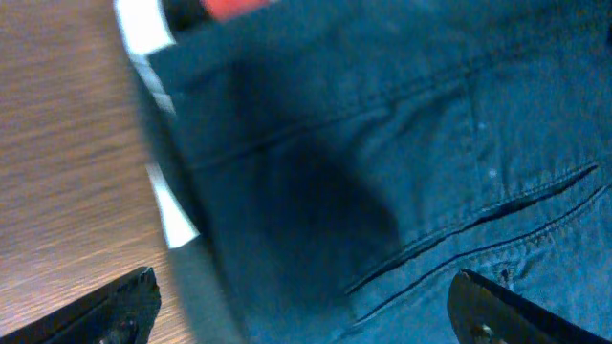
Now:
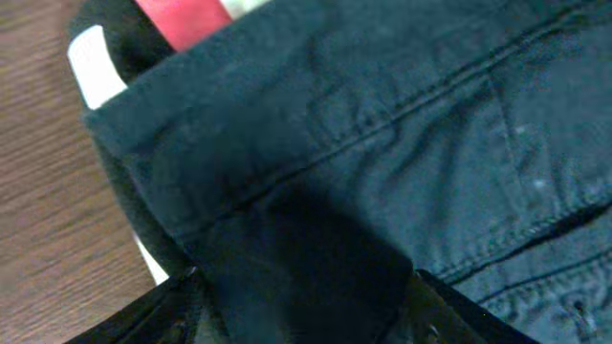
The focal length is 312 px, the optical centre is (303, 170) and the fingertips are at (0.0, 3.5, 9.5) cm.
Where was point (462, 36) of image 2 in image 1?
[450, 44]
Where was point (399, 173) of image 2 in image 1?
[389, 144]
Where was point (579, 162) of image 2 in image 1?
[521, 162]
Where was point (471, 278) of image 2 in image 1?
[436, 246]
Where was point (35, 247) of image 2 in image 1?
[59, 171]
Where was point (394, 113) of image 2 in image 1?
[391, 94]
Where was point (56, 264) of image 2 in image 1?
[76, 189]
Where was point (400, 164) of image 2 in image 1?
[391, 137]
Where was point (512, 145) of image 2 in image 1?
[475, 138]
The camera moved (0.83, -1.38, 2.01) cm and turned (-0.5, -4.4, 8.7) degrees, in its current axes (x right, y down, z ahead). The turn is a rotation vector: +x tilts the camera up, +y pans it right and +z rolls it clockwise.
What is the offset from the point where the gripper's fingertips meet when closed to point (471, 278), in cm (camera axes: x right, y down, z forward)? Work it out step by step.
In image 1: (436, 246)
Lens distortion: small
With the camera's turn undone = (436, 246) rotated by (0.5, 4.4, -8.7) degrees = (475, 222)
Disparity in y = 222 - 278 = -56 px
Pixels from centre = 222 - 170 = 52 px
Depth = (focal length * move down - pixels from centre * move ahead) / disparity = (312 * (-1.38) - 52 * 2.01) / (-56) = (-430.56 - 104.52) / (-56) = -535.08 / (-56) = 9.6 cm
Right of the camera = (x - centre x) * depth / focal length = (471 - 303) * 9.6 / 312 = 5.2 cm
Down from the camera = (y - centre y) * depth / focal length = (278 - 170) * 9.6 / 312 = 3.3 cm
Offset = (right, down, depth) - fingertips = (5.2, 3.3, 9.6) - (0.0, 3.5, 9.5) = (5.2, -0.2, 0.1) cm
Would closing now pinch that exact spot? no
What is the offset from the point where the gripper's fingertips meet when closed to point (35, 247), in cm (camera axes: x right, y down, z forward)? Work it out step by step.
In image 1: (59, 171)
Lens distortion: small
With the camera's turn undone = (59, 171) rotated by (0.5, 4.4, -8.7) degrees = (98, 201)
Disparity in x = 98 - 35 = 63 px
Pixels from centre = 98 - 303 = -205 px
Depth = (focal length * move right - pixels from centre * move ahead) / disparity = (312 * 0.83 - (-205) * 2.01) / 63 = (258.96 - (-412.05)) / 63 = 671.01 / 63 = 10.7 cm
Right of the camera = (x - centre x) * depth / focal length = (35 - 303) * 10.7 / 312 = -9.2 cm
Down from the camera = (y - centre y) * depth / focal length = (247 - 170) * 10.7 / 312 = 2.6 cm
Offset = (right, down, depth) - fingertips = (-9.2, 2.6, 10.7) - (0.0, 3.5, 9.5) = (-9.2, -0.9, 1.2) cm
Would closing now pinch that exact spot? no
